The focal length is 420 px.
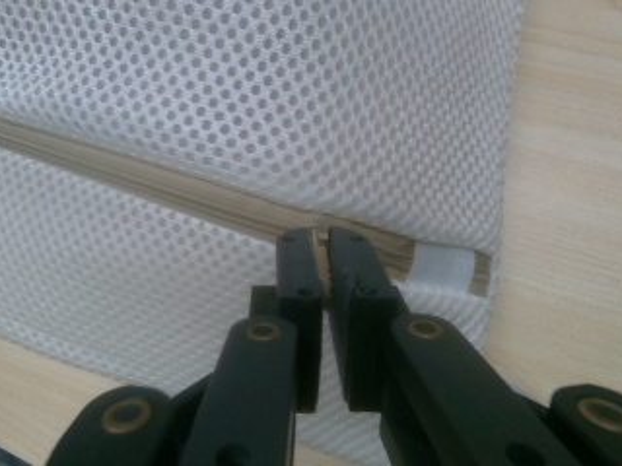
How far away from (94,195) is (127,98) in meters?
0.036

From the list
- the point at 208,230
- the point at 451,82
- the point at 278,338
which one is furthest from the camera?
the point at 451,82

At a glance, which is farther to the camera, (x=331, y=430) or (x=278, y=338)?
(x=331, y=430)

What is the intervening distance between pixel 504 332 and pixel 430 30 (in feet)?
0.354

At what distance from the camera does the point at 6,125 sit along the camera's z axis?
14.2 centimetres

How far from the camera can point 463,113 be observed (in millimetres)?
143

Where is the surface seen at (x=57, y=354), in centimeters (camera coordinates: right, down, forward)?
(-9.7, 4.7, 15.4)

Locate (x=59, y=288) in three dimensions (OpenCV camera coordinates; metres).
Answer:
(-0.090, 0.020, 0.144)

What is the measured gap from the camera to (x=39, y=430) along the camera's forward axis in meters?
0.185

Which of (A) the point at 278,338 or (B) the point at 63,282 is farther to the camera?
(B) the point at 63,282

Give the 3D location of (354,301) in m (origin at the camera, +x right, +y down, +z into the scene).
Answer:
(0.007, 0.012, 0.074)

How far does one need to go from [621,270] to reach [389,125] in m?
0.100

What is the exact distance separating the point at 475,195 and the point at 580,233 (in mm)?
47

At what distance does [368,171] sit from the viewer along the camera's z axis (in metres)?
0.113

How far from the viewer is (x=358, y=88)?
12.8cm

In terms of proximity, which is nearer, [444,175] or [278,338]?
[278,338]

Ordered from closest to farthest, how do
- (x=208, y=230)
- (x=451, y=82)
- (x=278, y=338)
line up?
(x=278, y=338) < (x=208, y=230) < (x=451, y=82)

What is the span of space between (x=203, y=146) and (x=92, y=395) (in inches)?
5.46

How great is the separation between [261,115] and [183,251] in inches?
1.76

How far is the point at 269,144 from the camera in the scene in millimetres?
108

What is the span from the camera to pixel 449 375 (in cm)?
6.0

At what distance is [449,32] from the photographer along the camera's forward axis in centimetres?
14.0

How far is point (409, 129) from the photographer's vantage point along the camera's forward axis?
0.438 ft
